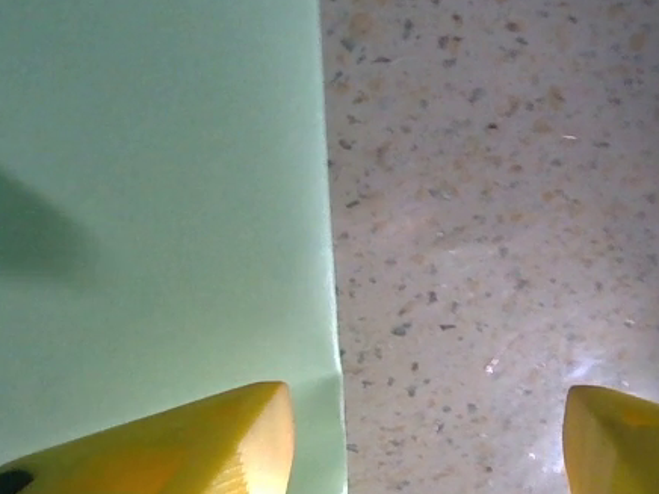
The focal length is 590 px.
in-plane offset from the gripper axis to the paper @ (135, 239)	50 mm to the left; 21 mm up.
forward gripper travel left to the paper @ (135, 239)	18 mm.
